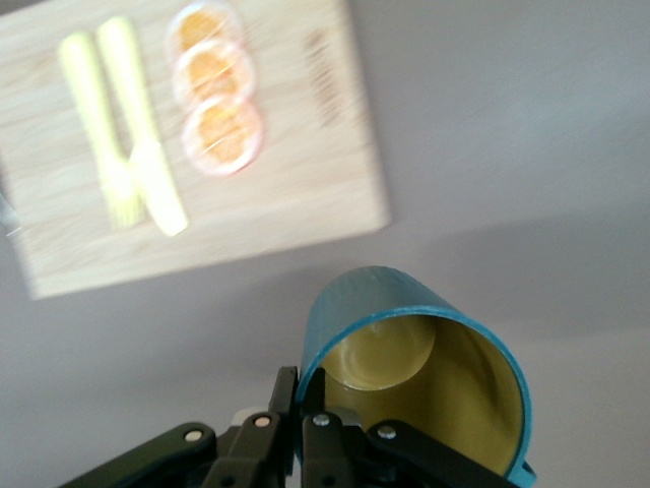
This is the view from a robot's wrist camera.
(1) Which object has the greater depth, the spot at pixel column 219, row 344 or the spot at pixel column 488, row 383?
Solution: the spot at pixel column 219, row 344
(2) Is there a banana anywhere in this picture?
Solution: No, there isn't one.
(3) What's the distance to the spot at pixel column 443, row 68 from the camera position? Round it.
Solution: 12 in
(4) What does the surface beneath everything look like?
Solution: It is a plain, smooth grey surface with some soft shadows on it.
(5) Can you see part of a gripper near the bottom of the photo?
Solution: Yes, black gripper parts with visible screws are at the bottom.
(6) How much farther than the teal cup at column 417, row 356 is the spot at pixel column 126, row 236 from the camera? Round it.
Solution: 5 in
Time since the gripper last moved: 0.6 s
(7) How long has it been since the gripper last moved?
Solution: 0.6 s
